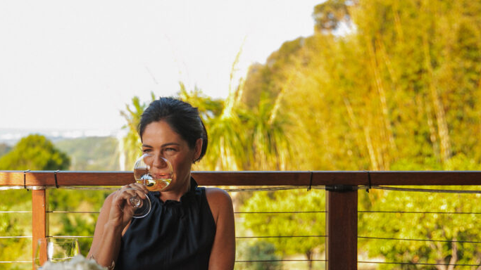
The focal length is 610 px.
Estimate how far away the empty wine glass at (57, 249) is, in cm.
129.0
